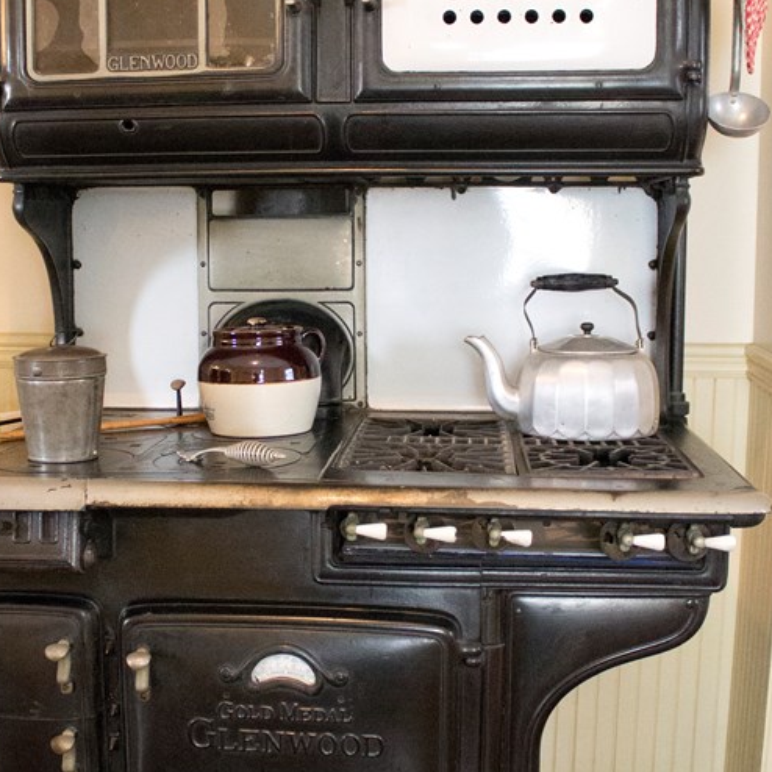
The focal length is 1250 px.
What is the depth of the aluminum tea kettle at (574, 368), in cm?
203.9
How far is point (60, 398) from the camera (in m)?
1.91
